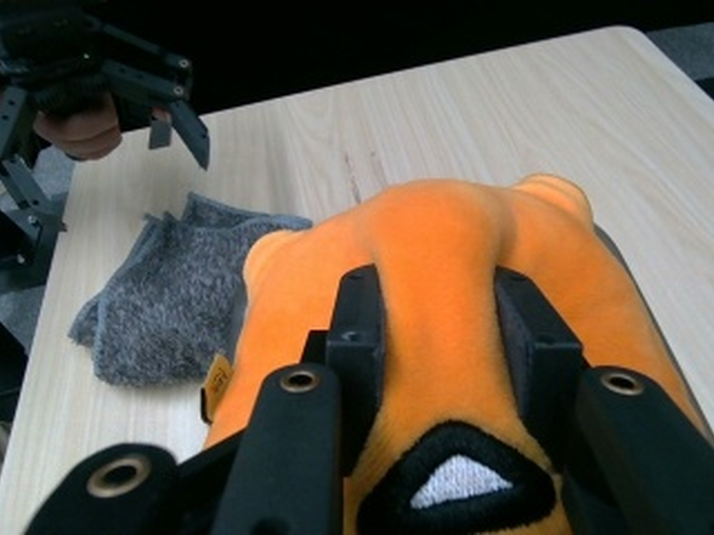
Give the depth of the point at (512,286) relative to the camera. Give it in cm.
The point at (512,286) sits about 9.8 centimeters away.
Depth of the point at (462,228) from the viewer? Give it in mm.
About 115 millimeters from the camera.
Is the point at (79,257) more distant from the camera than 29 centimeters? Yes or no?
yes
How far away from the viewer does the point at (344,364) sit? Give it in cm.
It's roughly 7.8 centimeters from the lens.
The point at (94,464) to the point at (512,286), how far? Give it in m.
Best guess: 0.076 meters.
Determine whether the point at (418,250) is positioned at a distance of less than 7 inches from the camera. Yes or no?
yes
